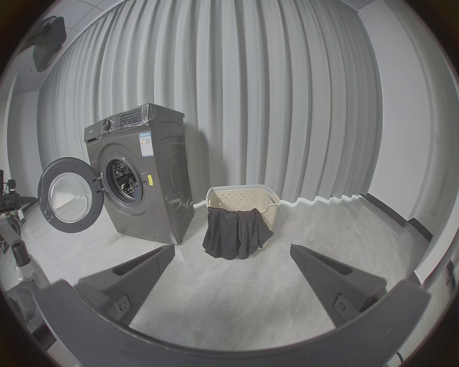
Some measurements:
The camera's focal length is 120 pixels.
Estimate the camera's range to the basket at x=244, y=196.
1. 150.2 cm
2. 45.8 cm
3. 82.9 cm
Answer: 3
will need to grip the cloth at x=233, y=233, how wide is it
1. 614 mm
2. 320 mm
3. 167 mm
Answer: 2
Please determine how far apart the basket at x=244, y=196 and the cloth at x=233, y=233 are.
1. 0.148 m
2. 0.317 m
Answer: 2
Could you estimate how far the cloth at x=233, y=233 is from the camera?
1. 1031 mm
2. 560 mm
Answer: 2
